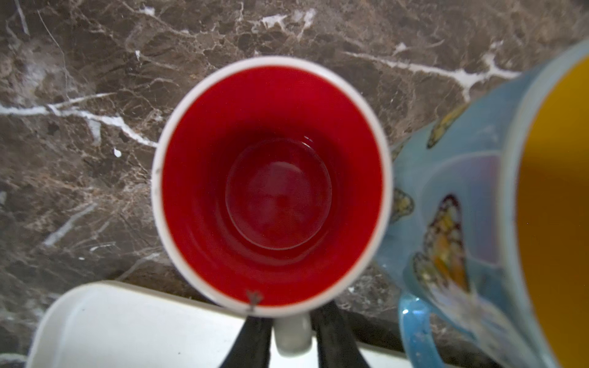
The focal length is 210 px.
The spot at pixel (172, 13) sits 16.0 cm from the camera.
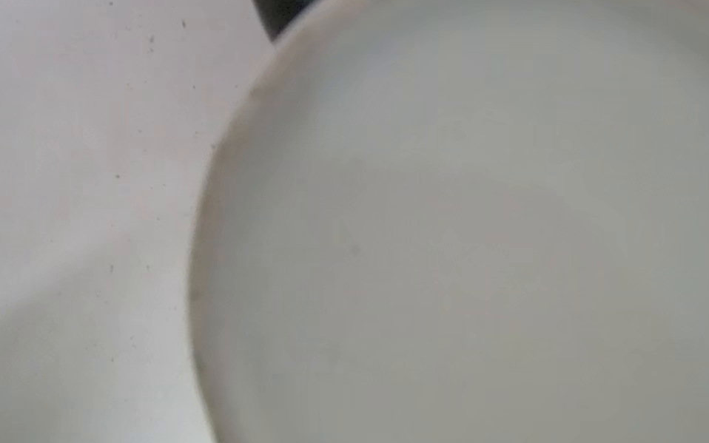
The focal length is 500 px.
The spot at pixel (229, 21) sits 16.8 cm from the camera.
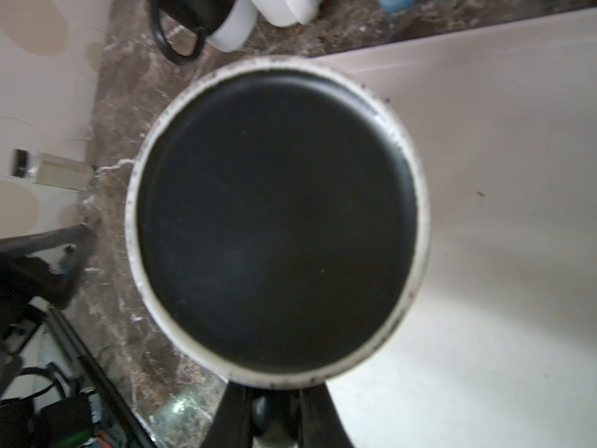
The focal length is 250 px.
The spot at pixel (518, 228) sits 14.5 cm from the camera.
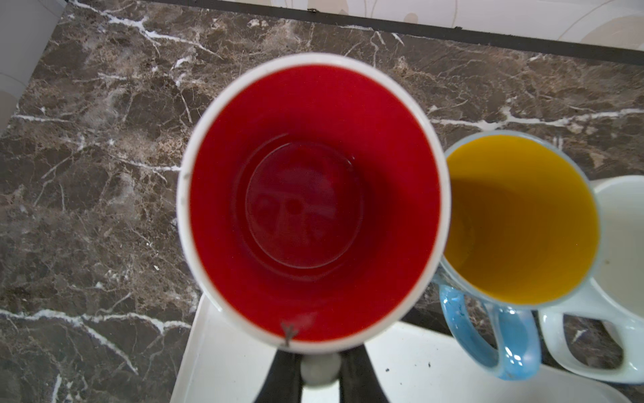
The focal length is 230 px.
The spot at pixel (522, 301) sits 10.9 cm from the camera.
